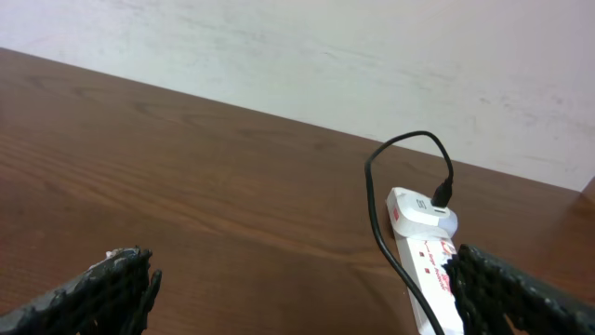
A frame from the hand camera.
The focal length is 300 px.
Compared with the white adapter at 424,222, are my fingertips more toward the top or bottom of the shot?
bottom

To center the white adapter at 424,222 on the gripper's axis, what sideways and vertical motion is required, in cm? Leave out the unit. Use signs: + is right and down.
(13.9, 11.9)

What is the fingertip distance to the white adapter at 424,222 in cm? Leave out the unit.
27.1

